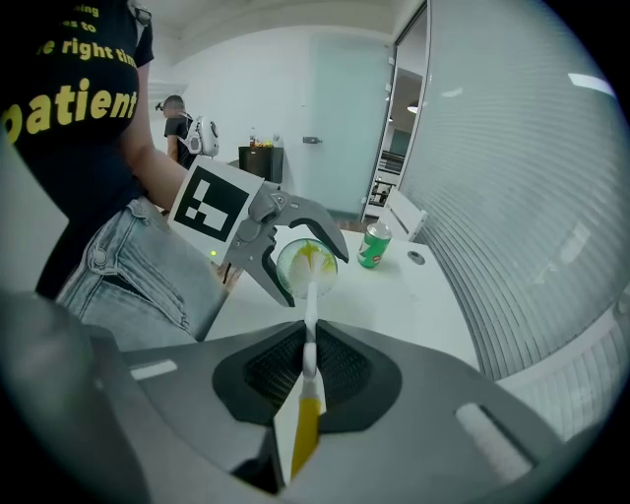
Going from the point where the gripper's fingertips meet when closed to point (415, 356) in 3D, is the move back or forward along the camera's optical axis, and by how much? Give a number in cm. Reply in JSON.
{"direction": "back", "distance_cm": 5.8}

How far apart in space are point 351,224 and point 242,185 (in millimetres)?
2171

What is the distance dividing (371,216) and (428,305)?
220.9cm

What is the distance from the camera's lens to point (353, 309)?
0.988ft

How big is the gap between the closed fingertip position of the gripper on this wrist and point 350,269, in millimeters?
301

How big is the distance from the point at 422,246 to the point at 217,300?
0.684 metres

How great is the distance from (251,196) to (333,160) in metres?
1.948

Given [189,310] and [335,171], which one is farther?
[335,171]

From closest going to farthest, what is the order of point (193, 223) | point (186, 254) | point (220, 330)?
point (193, 223) < point (186, 254) < point (220, 330)

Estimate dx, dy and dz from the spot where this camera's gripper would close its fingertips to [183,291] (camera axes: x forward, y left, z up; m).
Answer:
(0.076, 0.193, -0.016)

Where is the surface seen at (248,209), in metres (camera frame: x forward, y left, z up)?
(0.137, 0.063, 0.038)

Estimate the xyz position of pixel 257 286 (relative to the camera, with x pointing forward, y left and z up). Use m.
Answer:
(0.327, 0.128, -0.092)

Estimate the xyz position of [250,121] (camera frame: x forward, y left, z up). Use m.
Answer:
(1.489, 0.799, 1.622)

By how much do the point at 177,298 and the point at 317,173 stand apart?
2.013 m

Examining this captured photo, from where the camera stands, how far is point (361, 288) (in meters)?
0.344

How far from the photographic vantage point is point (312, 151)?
5.520ft

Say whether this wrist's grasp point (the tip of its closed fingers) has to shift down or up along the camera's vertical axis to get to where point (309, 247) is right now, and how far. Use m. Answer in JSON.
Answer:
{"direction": "up", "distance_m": 0.053}

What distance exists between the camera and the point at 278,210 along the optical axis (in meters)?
0.152

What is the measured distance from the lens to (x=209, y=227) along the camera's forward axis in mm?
119

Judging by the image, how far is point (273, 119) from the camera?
147.1cm

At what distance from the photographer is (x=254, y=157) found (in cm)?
150.4

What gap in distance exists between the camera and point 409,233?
1.988 feet

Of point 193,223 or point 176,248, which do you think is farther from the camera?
point 176,248

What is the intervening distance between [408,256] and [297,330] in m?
0.486

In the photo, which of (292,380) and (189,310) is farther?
(189,310)

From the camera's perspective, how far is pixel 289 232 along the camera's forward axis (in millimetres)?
493

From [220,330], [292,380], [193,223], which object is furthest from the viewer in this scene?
[220,330]
